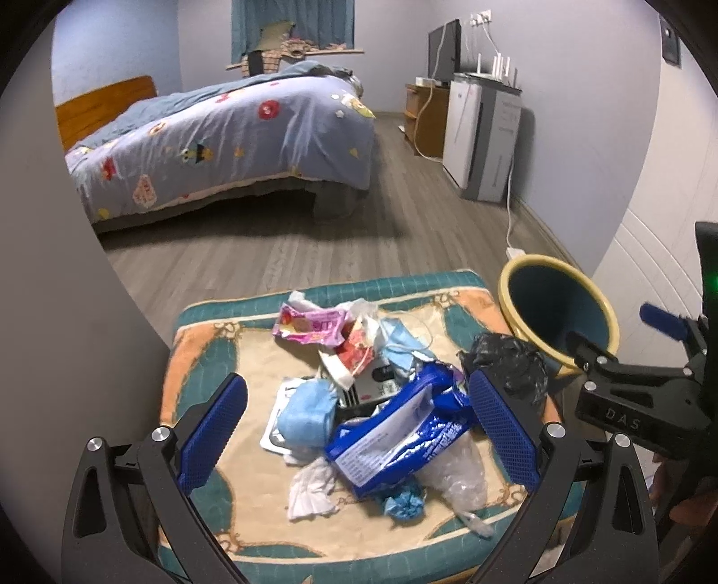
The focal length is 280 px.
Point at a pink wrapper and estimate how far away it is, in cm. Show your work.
Pixel: (315, 327)
Endpoints: (307, 343), (311, 311)
Apparent size = sqrt((311 - 307)**2 + (343 - 311)**2) = 32 px
Real size ~ 4.1 cm
Distance = focal length * real size / apparent size = 280 * 4.1 / 32 = 35.9 cm
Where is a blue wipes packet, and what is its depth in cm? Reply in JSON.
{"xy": [422, 420], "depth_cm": 22.6}
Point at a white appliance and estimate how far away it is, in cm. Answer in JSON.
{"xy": [484, 108], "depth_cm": 85.4}
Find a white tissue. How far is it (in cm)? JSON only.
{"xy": [310, 487], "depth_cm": 22.6}
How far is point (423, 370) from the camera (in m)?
0.247
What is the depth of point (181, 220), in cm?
104.6
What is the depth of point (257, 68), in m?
2.136
